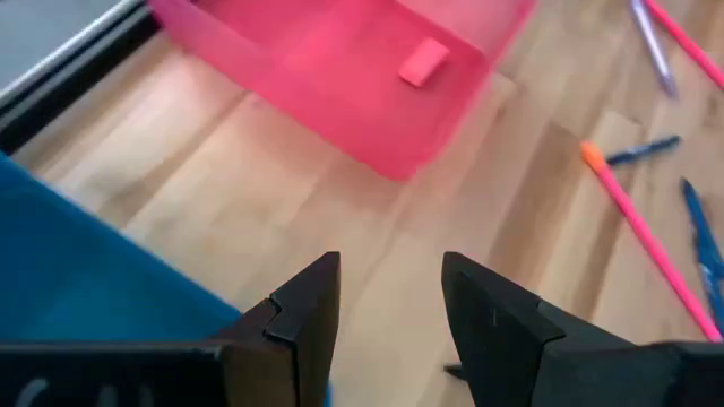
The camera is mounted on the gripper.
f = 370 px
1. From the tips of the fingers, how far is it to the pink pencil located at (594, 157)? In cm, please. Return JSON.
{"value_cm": 28.2}
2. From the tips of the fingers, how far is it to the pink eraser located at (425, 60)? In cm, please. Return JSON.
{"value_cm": 26.0}
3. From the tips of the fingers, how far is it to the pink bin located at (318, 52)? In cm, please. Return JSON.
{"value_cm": 25.9}
